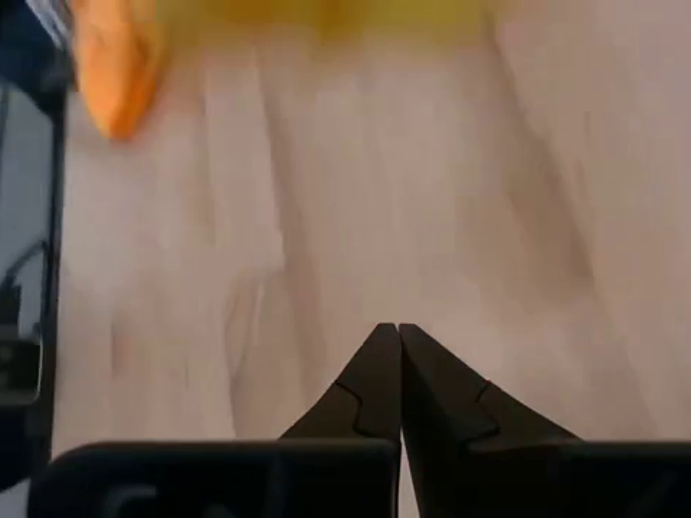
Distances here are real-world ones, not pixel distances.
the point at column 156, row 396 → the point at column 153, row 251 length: 0.094 m
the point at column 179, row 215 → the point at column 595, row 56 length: 0.251 m
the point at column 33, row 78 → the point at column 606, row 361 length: 0.524 m
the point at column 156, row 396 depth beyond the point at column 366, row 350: 0.185 m
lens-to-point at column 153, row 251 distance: 0.309 m
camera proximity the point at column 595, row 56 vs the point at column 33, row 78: The point at column 595, row 56
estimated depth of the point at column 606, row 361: 0.172 m
